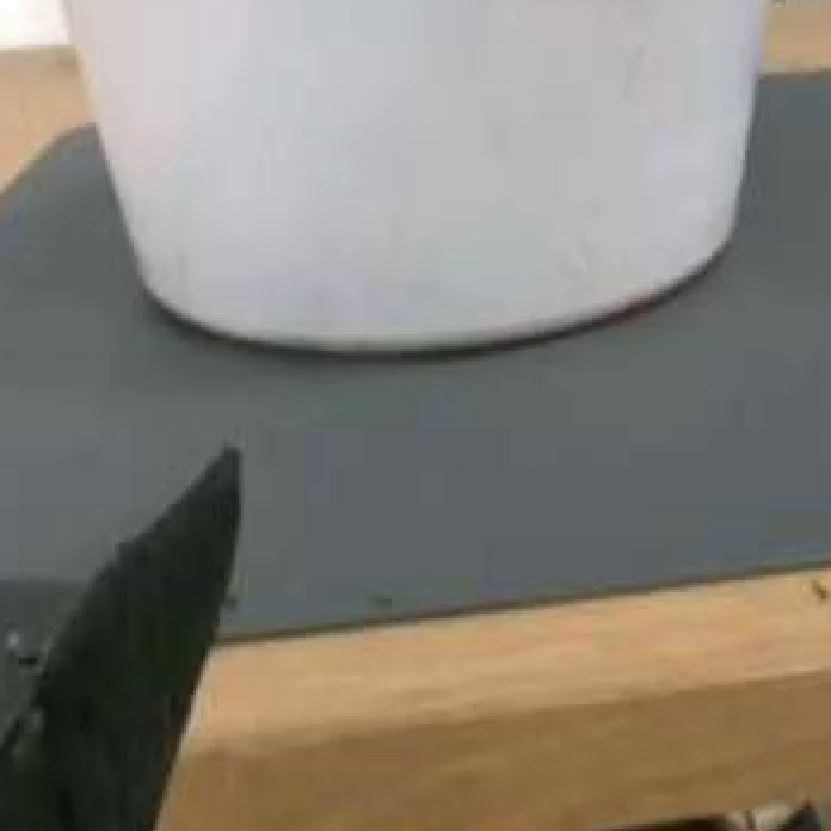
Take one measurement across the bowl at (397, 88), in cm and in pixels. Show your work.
Actual span ≈ 18.4 cm
Opposite edges: (88, 94), (756, 83)
Apparent span = √((756 − 88)² + (94 − 83)²) = 668 px
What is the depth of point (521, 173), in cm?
29.6
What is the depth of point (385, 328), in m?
0.308
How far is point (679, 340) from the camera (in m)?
0.318
